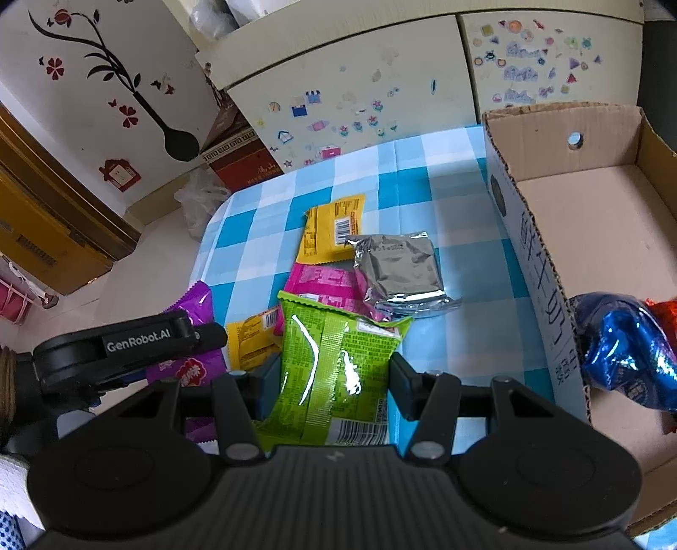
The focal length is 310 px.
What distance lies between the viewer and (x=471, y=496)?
4.2cm

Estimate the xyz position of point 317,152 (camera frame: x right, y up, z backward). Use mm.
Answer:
(-23, 168, -375)

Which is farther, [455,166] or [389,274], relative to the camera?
[455,166]

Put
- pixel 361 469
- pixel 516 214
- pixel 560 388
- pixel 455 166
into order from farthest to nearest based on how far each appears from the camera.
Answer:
pixel 455 166 > pixel 516 214 > pixel 560 388 > pixel 361 469

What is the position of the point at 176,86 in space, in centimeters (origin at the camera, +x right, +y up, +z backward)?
(-45.1, 56.6, -68.3)

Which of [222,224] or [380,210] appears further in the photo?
[222,224]

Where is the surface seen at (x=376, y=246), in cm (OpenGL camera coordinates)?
(3.1, 2.9, -23.1)

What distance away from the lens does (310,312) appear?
0.13m

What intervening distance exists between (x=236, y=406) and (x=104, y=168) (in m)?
1.29

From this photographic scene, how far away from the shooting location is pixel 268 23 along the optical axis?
0.742 ft

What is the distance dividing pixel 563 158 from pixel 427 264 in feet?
0.57

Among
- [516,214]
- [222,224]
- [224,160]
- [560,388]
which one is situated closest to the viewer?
[560,388]

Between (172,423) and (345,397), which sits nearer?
(172,423)

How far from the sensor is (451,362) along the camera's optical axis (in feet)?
0.68

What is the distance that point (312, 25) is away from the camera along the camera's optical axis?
0.23 meters

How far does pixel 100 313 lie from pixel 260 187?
1104 millimetres

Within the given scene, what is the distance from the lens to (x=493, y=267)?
22.8 cm

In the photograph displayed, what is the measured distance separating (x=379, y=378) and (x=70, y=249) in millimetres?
1537

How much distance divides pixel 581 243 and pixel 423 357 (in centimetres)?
16.0

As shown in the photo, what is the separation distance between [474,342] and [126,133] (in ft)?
3.72

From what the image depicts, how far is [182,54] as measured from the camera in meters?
0.60

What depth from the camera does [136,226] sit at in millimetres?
1146

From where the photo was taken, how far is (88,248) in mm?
1054
